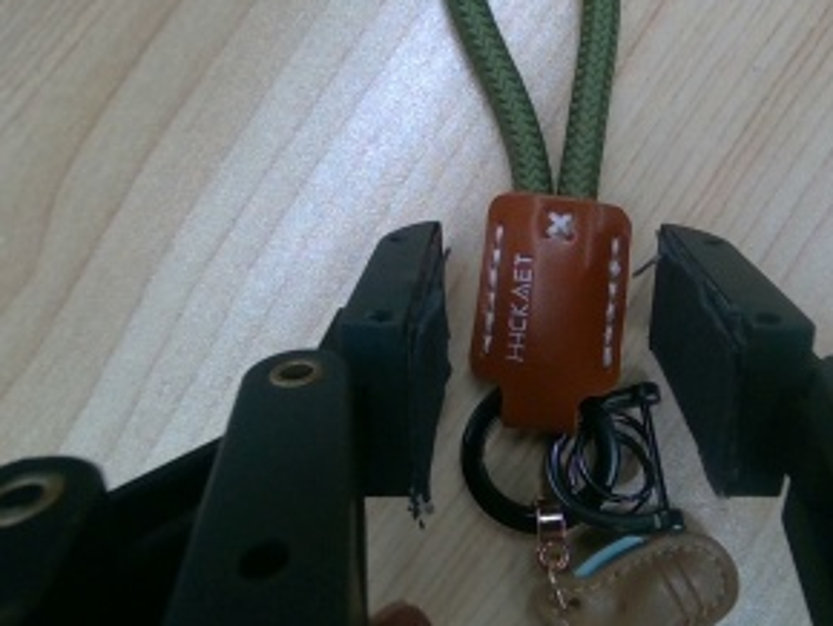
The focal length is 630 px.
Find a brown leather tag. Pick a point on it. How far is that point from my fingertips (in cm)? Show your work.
Where the fingertips would meet: pixel (539, 257), depth ≈ 10.8 cm
Brown leather tag: pixel (555, 262), depth ≈ 10.5 cm
Forward = object depth - fingertip depth = 10.5 - 10.8 = -0.3 cm
Right of the fingertips ≈ 0.3 cm
Down from the fingertips ≈ 0.1 cm
Total distance = √(forward² + right² + down²) = √((-0.3)² + 0.3² + 0.1²) = 0.4 cm
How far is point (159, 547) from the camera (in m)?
0.064
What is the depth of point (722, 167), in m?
0.119
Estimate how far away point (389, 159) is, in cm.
11.5
